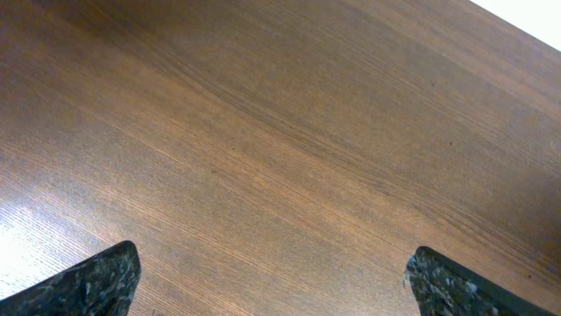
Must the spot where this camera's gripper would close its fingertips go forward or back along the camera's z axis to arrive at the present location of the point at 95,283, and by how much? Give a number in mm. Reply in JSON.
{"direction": "back", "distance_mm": 24}

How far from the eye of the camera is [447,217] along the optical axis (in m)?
0.422

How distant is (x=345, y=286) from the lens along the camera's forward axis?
0.377 m

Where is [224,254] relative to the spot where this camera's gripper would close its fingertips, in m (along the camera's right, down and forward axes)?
(-0.071, 0.089, 0.268)

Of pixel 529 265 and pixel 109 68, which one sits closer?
pixel 109 68

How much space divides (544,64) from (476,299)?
0.668 m

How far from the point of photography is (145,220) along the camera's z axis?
0.358 metres

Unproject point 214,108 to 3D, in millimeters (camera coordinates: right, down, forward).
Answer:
(-95, -71, 406)

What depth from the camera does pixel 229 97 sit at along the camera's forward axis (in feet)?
1.354

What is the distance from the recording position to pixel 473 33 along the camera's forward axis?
515 millimetres

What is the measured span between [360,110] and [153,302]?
1.262 feet

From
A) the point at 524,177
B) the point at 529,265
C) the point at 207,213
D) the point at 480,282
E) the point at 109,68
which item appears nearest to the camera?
the point at 480,282

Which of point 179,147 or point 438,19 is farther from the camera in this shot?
point 438,19

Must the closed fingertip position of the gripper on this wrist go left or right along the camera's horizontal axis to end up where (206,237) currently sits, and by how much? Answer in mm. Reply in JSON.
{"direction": "left", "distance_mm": 95}

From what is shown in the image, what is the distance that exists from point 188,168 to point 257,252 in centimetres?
14.2

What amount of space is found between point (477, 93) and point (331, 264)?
38.4 centimetres

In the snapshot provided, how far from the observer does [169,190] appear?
1.216 ft

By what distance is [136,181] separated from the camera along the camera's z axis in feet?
1.204

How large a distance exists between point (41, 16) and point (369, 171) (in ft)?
1.699

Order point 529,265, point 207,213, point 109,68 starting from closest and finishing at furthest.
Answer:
point 207,213 → point 109,68 → point 529,265

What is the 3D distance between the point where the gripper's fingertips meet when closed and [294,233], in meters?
0.296

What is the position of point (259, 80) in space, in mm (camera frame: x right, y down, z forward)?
(-33, -117, 427)

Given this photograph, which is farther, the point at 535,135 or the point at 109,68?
the point at 535,135

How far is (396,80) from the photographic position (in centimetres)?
46.5

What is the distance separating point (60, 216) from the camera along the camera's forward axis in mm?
344

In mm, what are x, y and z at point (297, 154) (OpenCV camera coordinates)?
(23, -6, 409)

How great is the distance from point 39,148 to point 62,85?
0.090 metres
